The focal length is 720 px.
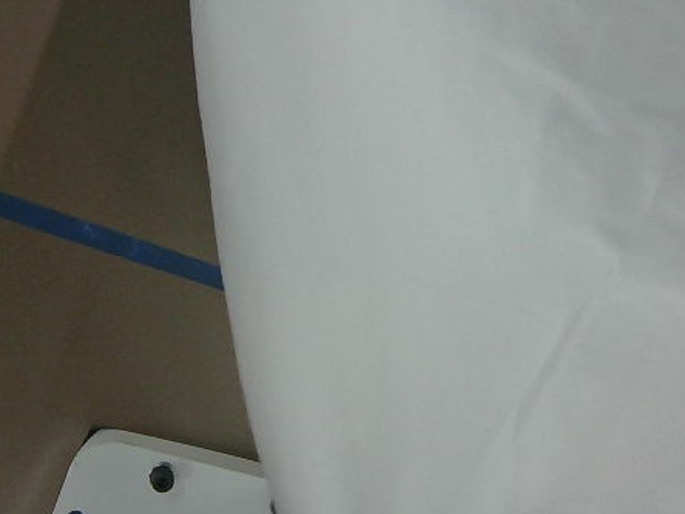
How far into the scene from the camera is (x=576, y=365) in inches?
13.54

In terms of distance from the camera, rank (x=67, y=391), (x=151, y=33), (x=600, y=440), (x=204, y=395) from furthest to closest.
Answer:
(x=600, y=440) → (x=204, y=395) → (x=67, y=391) → (x=151, y=33)

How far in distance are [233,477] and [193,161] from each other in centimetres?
14.0

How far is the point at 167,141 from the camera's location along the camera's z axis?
294 millimetres

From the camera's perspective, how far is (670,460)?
36.2 cm

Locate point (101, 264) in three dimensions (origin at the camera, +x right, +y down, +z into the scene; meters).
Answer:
(-0.102, 0.003, 0.296)

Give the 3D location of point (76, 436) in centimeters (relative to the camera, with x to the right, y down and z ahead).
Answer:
(-11.7, 7.9, 31.2)

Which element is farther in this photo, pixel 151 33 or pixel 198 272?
pixel 198 272

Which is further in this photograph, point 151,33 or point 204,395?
point 204,395

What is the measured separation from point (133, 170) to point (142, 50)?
1.94 inches

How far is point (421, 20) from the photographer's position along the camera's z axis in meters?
0.31

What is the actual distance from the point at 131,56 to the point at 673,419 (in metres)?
0.30

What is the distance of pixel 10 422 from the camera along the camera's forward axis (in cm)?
29.9

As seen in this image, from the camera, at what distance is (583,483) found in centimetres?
34.7

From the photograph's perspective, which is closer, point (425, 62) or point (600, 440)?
point (425, 62)

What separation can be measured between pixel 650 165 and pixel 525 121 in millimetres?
72

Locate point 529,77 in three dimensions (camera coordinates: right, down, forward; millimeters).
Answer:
(85, -82, 330)

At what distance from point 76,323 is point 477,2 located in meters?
0.22

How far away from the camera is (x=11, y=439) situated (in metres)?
0.30

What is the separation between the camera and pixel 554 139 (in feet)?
1.11

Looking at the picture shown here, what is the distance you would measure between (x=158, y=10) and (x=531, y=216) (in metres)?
0.19

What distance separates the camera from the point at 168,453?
1.018ft

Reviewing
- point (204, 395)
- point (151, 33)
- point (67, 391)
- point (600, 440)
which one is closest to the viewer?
point (151, 33)
